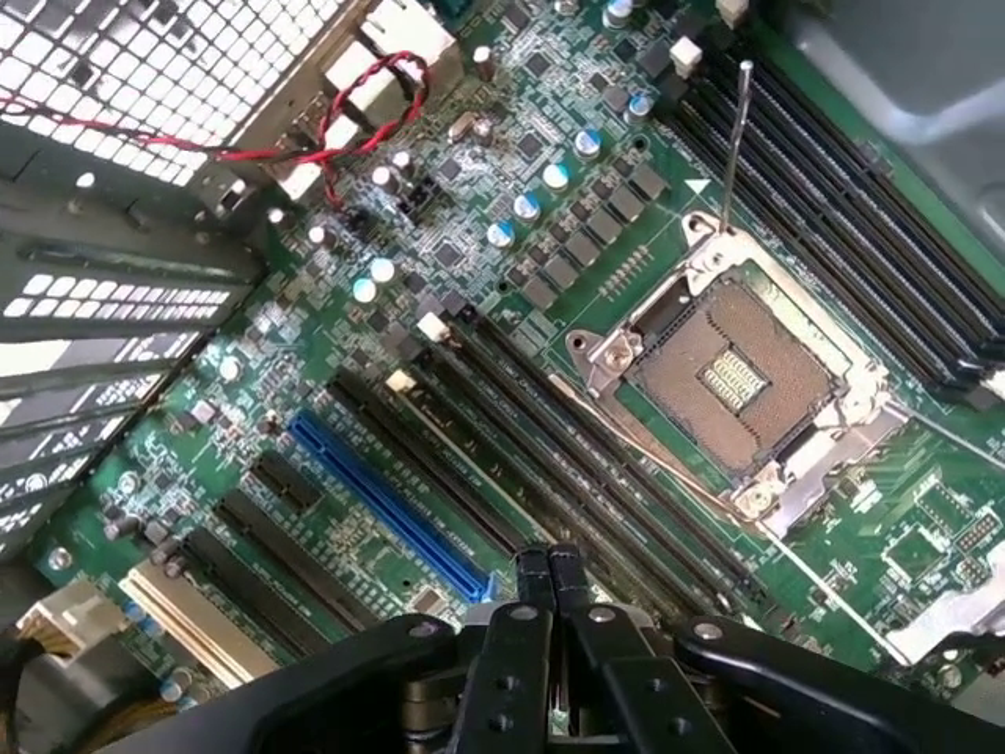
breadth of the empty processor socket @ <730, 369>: 57 mm
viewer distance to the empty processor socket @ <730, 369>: 212 mm
